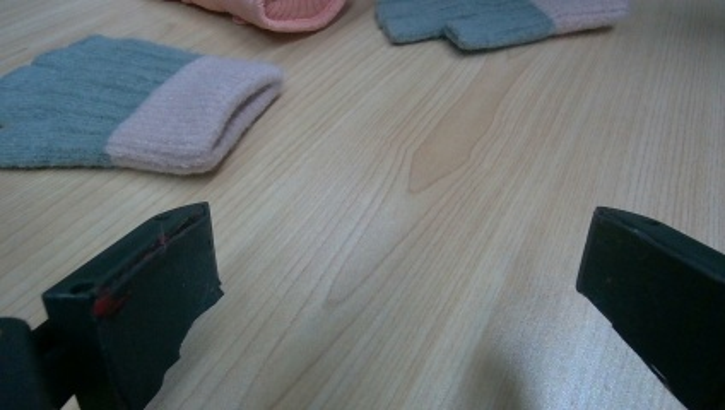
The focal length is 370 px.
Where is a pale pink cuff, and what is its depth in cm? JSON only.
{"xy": [176, 137], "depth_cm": 16.1}
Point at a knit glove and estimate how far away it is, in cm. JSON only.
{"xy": [139, 105], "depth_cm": 18.2}
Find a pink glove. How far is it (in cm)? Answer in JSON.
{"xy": [315, 17], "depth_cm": 24.6}
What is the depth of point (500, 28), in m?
0.229
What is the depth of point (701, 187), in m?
0.155
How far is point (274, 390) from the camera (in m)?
0.108
